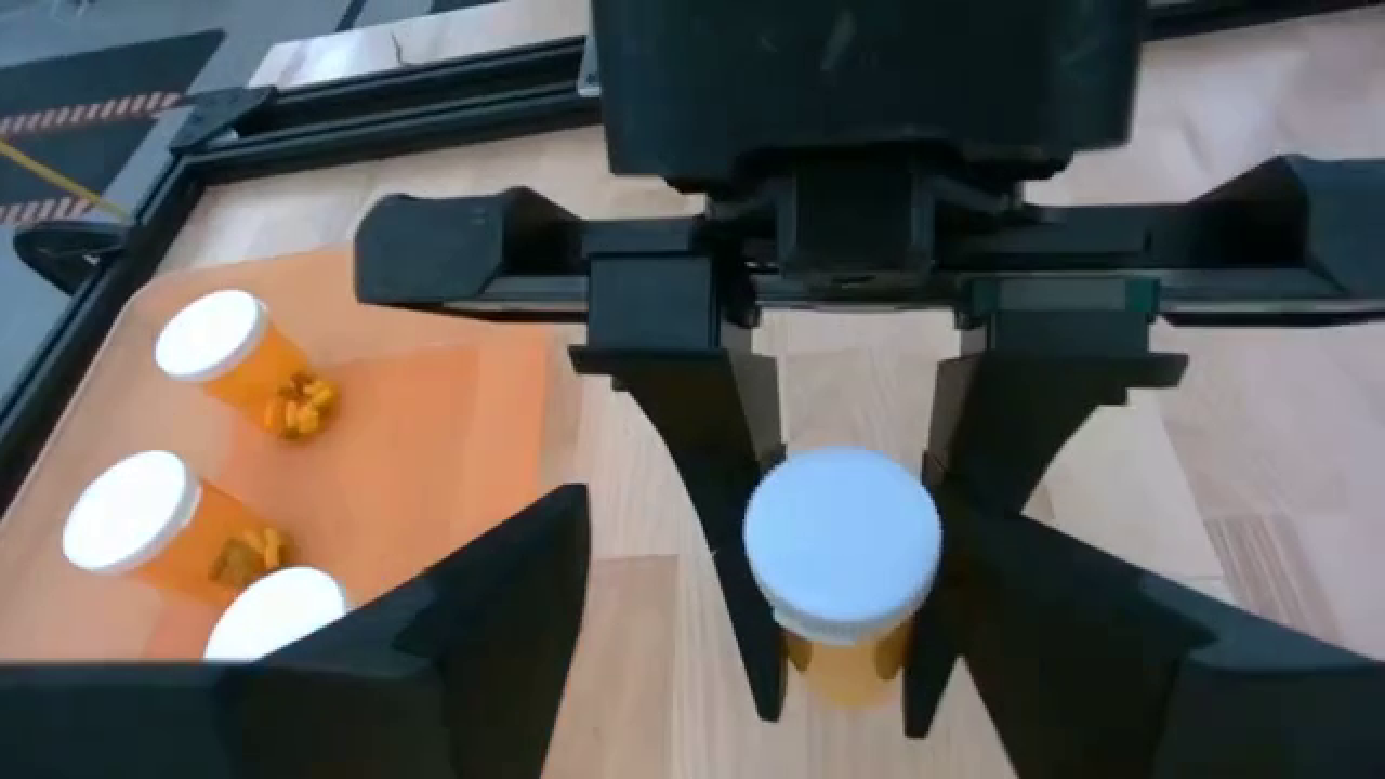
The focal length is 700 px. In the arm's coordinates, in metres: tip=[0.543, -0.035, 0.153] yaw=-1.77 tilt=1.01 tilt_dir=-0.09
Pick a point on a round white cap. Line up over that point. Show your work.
Round white cap: pixel (845, 531)
Where the gripper would land: (763, 518)
Gap right in the picture ≈ 0.012 m
Gap up in the picture ≈ -0.009 m
Picture right, in the arm's axes = (cos(yaw), sin(yaw)) = (cos(-1.77), sin(-1.77)) = (-0.198, -0.980)
Picture up, in the arm's axes = (-sin(yaw), cos(yaw)) = (0.980, -0.198)
Move = gap right × picture right + gap up × picture up = 0.012 × (-0.198, -0.980) + (-0.009) × (0.980, -0.198) = (-0.011, -0.010) m
Target = tip + move = (0.543, -0.035) + (-0.011, -0.010) = (0.532, -0.045) m
Length of the move = √((-0.011)² + (-0.010)²) = 0.015 m
Lined up before the move (within 0.02 m)? 0.015 < 0.02, so yes
